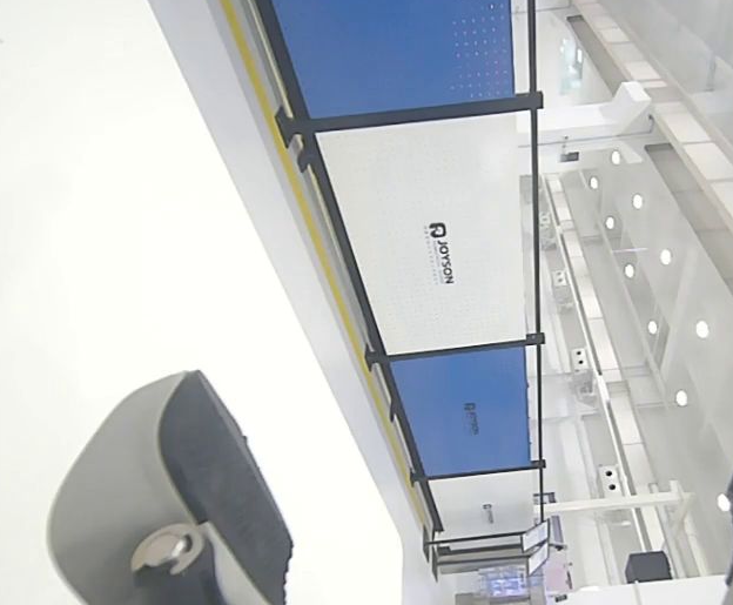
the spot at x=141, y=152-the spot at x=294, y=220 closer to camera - The spot at x=141, y=152
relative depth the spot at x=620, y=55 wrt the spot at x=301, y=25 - 11.3 ft
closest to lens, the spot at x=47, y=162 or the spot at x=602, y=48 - The spot at x=47, y=162
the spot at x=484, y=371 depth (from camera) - 9.1 ft
